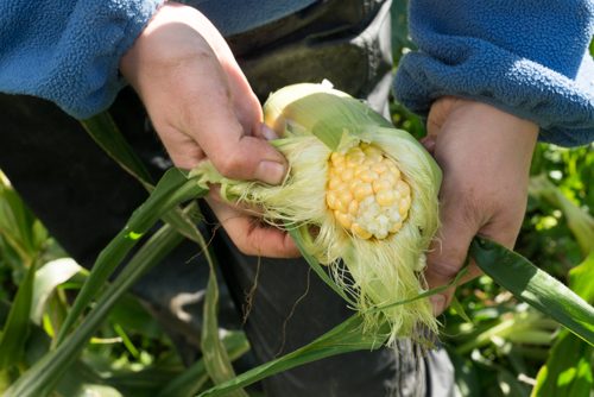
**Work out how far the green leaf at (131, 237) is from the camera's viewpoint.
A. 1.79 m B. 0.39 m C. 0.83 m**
C. 0.83 m

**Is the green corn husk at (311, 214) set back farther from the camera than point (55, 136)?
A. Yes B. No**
B. No

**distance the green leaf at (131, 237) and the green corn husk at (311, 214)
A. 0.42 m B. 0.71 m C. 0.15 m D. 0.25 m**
C. 0.15 m

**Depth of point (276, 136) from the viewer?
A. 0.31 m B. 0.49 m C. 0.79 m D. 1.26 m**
C. 0.79 m

